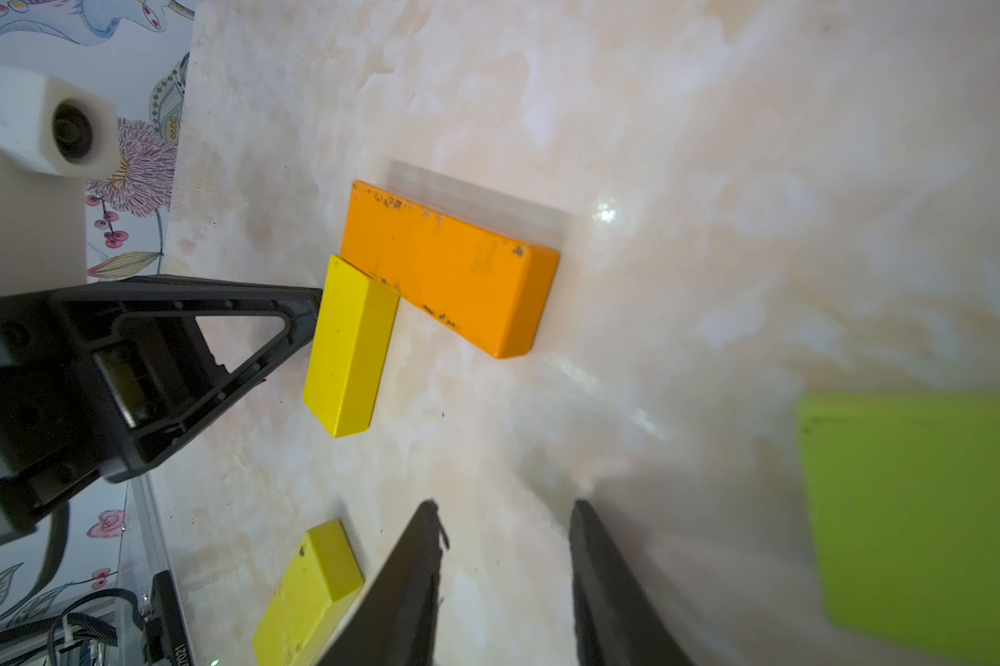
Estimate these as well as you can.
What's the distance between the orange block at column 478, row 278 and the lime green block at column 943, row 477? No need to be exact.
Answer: ~9 centimeters
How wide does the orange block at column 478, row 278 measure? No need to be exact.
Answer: ~3 centimeters
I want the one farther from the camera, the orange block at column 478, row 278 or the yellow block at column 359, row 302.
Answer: the yellow block
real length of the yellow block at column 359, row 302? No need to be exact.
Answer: ~6 centimeters
